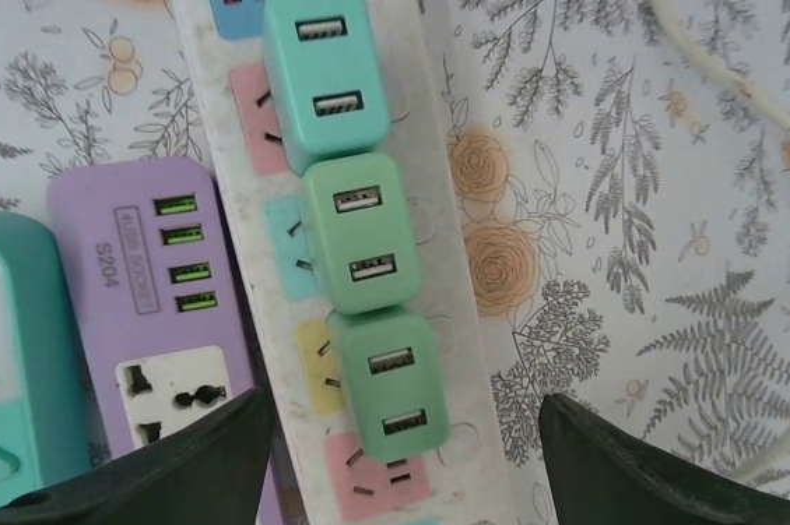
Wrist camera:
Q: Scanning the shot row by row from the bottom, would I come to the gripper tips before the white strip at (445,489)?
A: No.
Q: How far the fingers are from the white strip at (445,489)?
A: The white strip at (445,489) is 7.3 centimetres away.
